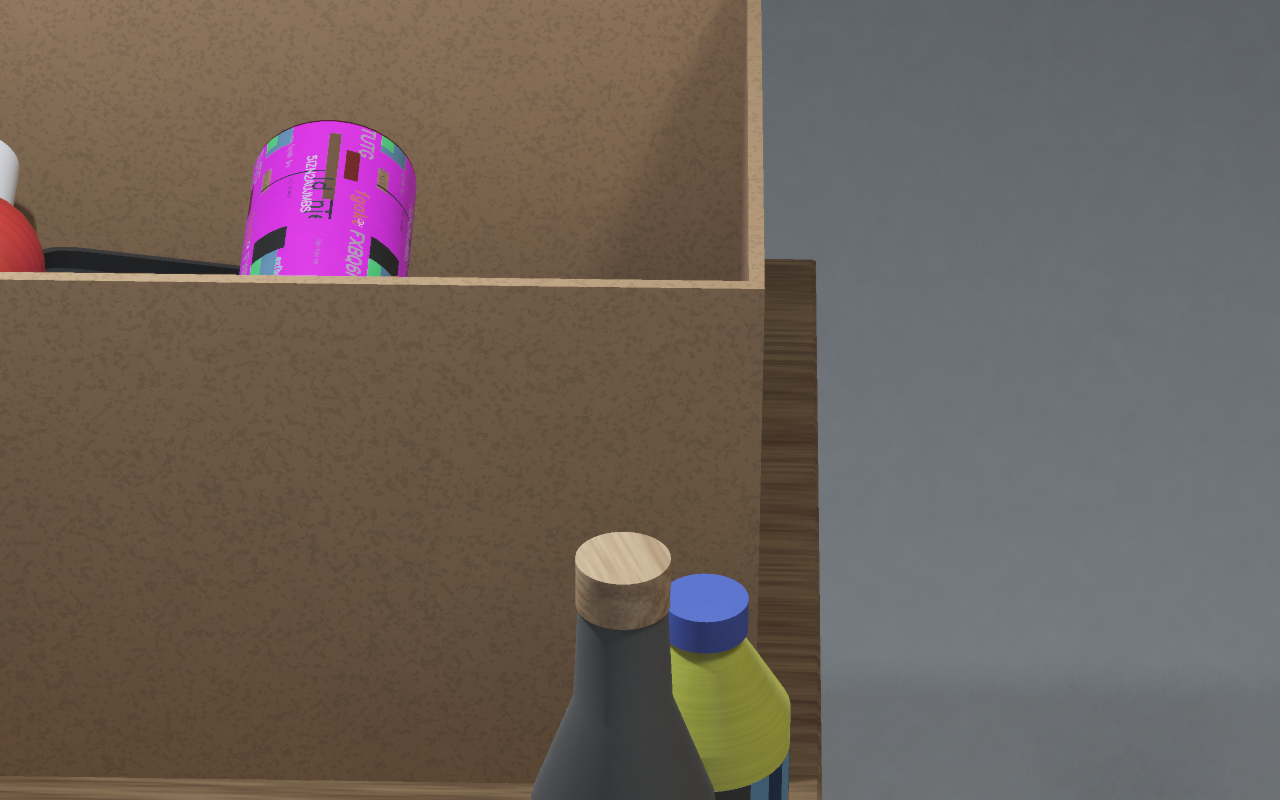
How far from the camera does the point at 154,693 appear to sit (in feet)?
4.91

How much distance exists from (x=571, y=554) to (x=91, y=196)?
368mm

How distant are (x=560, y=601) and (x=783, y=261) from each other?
1.426 feet

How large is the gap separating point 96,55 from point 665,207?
25.4 cm

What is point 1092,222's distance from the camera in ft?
11.57

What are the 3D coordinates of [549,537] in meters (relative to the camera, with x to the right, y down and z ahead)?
(-0.034, 0.051, 1.456)

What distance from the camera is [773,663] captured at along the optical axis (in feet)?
5.20

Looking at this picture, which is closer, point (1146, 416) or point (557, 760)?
point (557, 760)

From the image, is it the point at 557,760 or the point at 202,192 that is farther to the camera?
the point at 202,192

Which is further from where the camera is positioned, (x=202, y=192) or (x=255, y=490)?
(x=202, y=192)

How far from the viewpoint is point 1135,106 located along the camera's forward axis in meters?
3.72

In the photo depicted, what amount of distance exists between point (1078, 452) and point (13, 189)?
1.65 meters

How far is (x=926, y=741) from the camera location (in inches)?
112.21

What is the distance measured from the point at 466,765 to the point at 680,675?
181 mm

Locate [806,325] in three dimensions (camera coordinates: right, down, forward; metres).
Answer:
(0.077, -0.034, 1.818)

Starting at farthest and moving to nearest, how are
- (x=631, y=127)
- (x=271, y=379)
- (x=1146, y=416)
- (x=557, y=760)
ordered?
(x=1146, y=416)
(x=631, y=127)
(x=271, y=379)
(x=557, y=760)

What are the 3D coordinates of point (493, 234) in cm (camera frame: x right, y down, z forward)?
(-6.4, -7.3, 172.6)

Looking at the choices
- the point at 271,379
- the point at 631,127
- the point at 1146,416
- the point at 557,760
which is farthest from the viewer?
the point at 1146,416

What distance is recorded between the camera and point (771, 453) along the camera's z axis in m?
1.72

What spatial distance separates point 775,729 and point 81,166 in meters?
0.50

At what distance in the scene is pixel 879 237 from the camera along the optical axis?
3501 millimetres

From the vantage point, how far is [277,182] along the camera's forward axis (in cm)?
155.4

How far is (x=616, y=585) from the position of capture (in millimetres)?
1218
